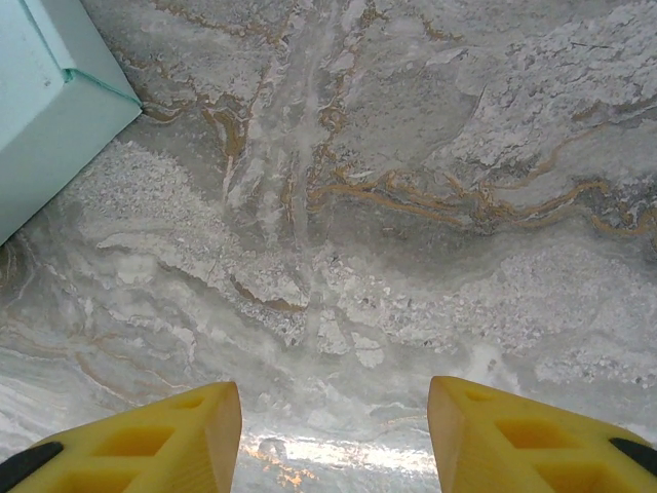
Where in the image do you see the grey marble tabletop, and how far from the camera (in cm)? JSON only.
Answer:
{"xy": [411, 205], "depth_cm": 16.8}

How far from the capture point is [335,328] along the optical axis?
177mm

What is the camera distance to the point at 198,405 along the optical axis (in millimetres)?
78

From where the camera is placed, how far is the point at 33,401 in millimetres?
224

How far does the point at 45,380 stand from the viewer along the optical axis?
0.222 m

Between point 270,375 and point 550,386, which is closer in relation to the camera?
point 550,386

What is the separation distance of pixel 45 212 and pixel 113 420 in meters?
0.197

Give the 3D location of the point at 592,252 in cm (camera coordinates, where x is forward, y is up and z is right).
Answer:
(15.0, -0.2, 9.9)

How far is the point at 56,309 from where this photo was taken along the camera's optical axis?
220 mm

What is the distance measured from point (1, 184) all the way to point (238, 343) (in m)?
0.137

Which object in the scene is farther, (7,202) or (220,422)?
(7,202)

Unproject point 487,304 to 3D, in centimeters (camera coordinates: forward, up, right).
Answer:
(16.0, -2.3, 6.3)

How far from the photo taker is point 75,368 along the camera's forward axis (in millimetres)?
217

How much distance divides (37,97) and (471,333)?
206mm

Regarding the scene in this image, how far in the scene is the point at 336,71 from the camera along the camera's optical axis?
17.6 centimetres

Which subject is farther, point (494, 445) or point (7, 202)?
point (7, 202)

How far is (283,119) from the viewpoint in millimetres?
182

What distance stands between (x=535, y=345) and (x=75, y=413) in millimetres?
233
